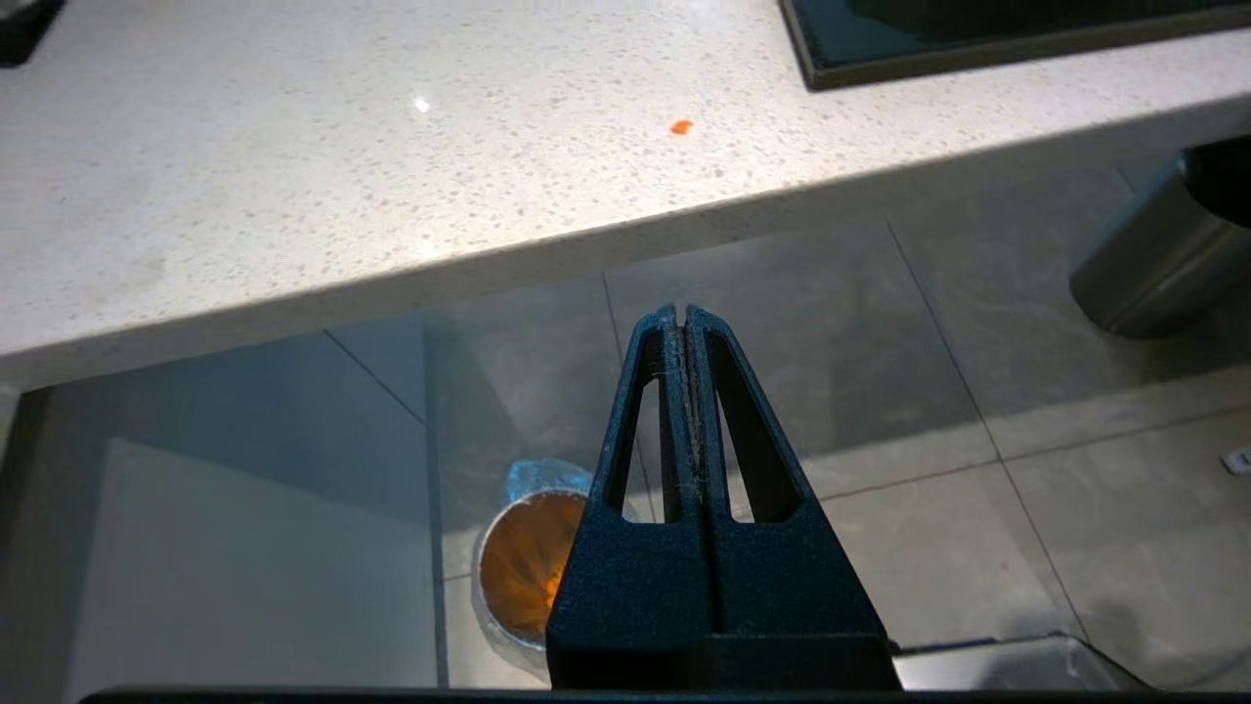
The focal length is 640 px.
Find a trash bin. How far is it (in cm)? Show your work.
Location: (1166, 262)
Endpoints: (1140, 196), (1232, 289)
Size in pixels = √((1232 − 1140)² + (289 − 196)²) = 131 px
Physical size ≈ 20.8 cm
Distance from the camera = focal length × physical size / size in pixels = 640 × 20.8 / 131 = 101.6 cm
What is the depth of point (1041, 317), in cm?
119.3
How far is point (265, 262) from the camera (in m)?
0.35
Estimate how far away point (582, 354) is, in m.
1.25
